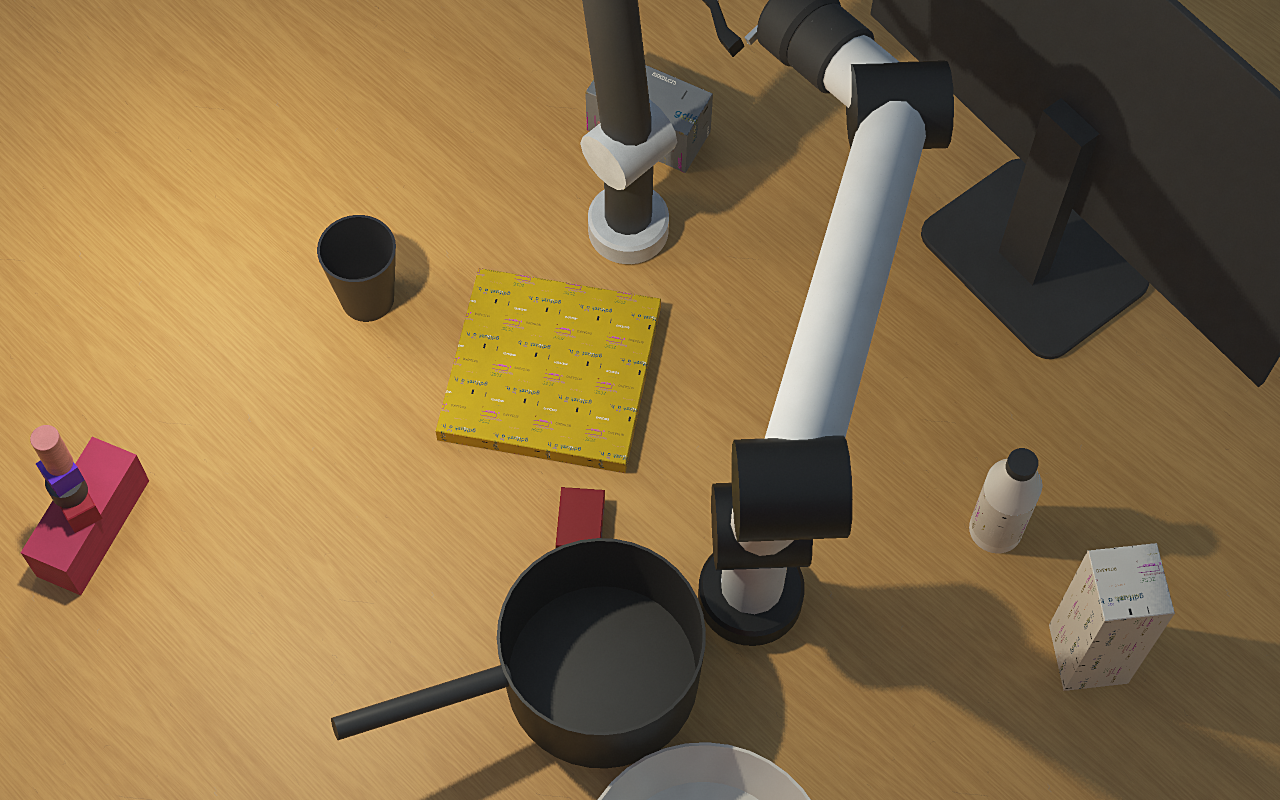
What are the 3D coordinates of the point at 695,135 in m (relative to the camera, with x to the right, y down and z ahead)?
(0.062, -0.297, 2.292)

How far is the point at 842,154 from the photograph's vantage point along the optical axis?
2.34 m

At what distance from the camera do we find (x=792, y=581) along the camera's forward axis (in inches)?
81.14

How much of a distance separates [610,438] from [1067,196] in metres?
0.54

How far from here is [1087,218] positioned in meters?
2.13

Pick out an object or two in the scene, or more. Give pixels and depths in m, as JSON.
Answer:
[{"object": "block", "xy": [88, 546], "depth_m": 2.058}, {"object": "box", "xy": [550, 370], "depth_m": 2.182}]

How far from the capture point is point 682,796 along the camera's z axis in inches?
78.36

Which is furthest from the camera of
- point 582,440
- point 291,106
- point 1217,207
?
point 291,106

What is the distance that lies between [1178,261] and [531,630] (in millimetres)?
747

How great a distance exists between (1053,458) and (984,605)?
18.8cm

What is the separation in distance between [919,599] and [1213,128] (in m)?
0.56

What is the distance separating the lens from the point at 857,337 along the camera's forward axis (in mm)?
1701

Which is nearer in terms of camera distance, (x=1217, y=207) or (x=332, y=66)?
(x=1217, y=207)

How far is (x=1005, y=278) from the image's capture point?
2.25 m

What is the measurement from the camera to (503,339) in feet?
7.21

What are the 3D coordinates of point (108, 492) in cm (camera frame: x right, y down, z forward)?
(-53.9, 9.4, 206.9)

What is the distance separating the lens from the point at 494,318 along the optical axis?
2.21m

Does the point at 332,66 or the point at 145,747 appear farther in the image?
the point at 332,66
